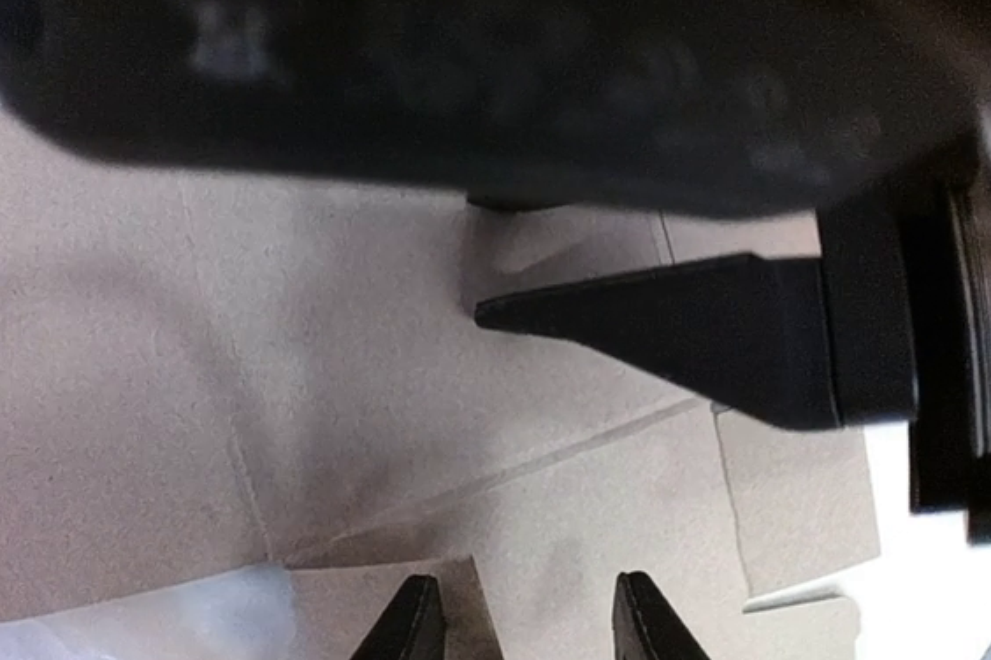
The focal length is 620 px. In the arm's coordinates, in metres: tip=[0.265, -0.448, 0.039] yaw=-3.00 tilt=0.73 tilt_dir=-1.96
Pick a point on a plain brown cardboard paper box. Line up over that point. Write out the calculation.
Plain brown cardboard paper box: pixel (187, 404)
Spot straight below the gripper: (462, 538)
Error right in the picture ~ -0.054 m
Error up in the picture ~ 0.029 m
Picture right, in the arm's axes = (cos(yaw), sin(yaw)) = (cos(-3.00), sin(-3.00)) = (-0.990, -0.141)
Picture up, in the arm's axes = (-sin(yaw), cos(yaw)) = (0.141, -0.990)
Move = error right * picture right + error up * picture up = -0.054 * (-0.990, -0.141) + 0.029 * (0.141, -0.990) = (0.058, -0.021) m
Goal = tip + move = (0.265, -0.448) + (0.058, -0.021) = (0.323, -0.469) m
Distance to move = sqrt(0.058**2 + (-0.021)**2) = 0.062 m
Lined up to begin with (within 0.02 m)? 0.062 >= 0.02, so no
